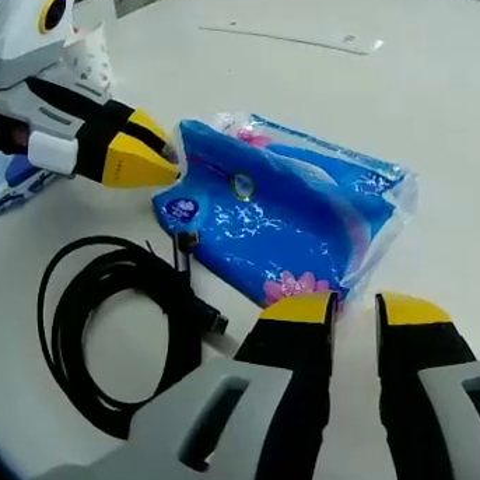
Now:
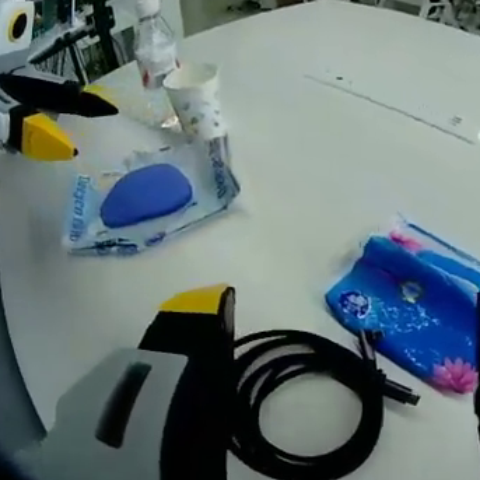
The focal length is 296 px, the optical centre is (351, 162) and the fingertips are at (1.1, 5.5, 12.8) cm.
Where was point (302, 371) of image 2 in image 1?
[115, 285]
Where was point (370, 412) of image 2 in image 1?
[180, 343]
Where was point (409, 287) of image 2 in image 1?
[240, 182]
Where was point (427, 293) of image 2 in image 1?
[261, 186]
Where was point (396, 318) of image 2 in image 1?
[228, 222]
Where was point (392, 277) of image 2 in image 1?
[224, 174]
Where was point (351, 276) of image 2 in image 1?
[185, 181]
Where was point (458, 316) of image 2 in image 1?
[307, 216]
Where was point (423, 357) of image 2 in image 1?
[253, 269]
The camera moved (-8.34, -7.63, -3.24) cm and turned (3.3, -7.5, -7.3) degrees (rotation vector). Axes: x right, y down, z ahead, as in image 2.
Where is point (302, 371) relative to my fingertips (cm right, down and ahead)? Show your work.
Same point in image 1: (115, 285)
Lens distortion: too large to triangulate
Depth by eye ≈ 15.2 cm
Right of the camera ≈ -3.1 cm
Down from the camera ≈ 13.3 cm
From the fingertips = (right, down, depth) - fingertips = (-3.1, 13.3, 15.2) - (1.1, 5.5, 12.8) = (-4.2, 7.8, 2.4) cm
Is that point where the fingertips would close? no
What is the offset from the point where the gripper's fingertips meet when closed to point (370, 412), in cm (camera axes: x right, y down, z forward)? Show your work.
Same point in image 1: (180, 343)
Lens distortion: too large to triangulate
Depth by eye ≈ 13.3 cm
Right of the camera ≈ 1.2 cm
Down from the camera ≈ 15.3 cm
From the fingertips = (right, down, depth) - fingertips = (1.2, 15.3, 13.3) - (1.1, 5.5, 12.8) = (0.1, 9.8, 0.5) cm
Is that point where the fingertips would close? no
